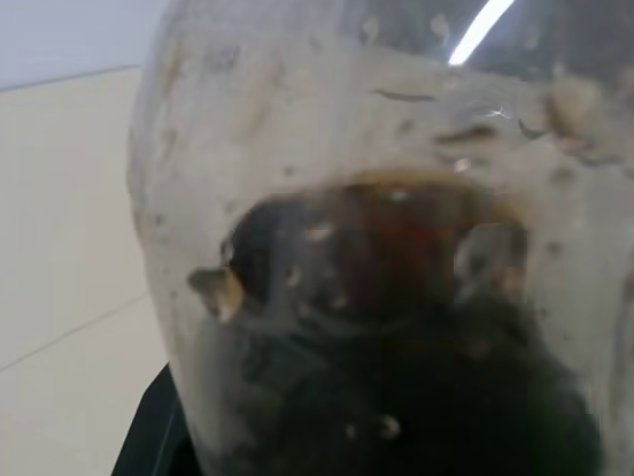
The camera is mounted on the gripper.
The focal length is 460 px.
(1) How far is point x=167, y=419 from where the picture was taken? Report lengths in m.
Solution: 0.064 m
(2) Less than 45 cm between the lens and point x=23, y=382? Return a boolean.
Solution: true
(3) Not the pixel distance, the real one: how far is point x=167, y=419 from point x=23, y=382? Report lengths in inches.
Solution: 7.2 in
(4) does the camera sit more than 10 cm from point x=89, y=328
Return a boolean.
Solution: true
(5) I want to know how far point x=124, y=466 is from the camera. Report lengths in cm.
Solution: 5.8 cm
